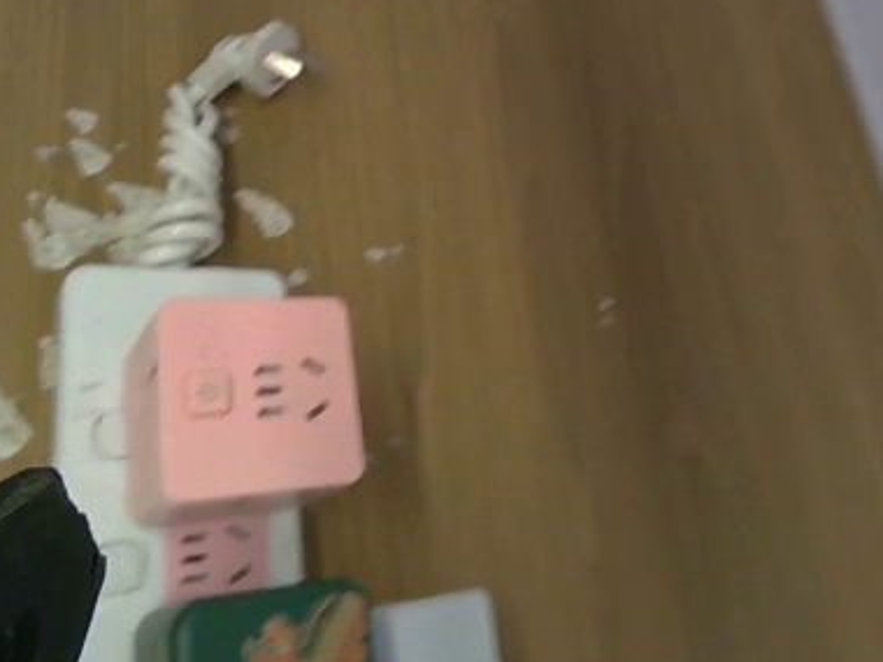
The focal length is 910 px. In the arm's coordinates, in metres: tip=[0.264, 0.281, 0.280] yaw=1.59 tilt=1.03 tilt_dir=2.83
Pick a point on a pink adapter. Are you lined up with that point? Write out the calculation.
Pink adapter: at (240, 386)
Spot straight below the gripper: (196, 618)
Offset right in the image ≈ 0.003 m
Offset up in the image ≈ 0.063 m
Image right, in the arm's axes = (cos(yaw), sin(yaw)) = (cos(1.59), sin(1.59)) = (-0.019, 1.000)
Image up, in the arm's axes = (-sin(yaw), cos(yaw)) = (-1.000, -0.019)
Move = offset right · image right + offset up · image up = 0.003 · (-0.019, 1.000) + 0.063 · (-1.000, -0.019) = (-0.063, 0.002) m
Goal = tip + move = (0.264, 0.281) + (-0.063, 0.002) = (0.201, 0.283) m
Length of the move = √((-0.063)² + 0.002²) = 0.063 m
Lined up (within 0.02 m)? 0.063 ≥ 0.02, so no
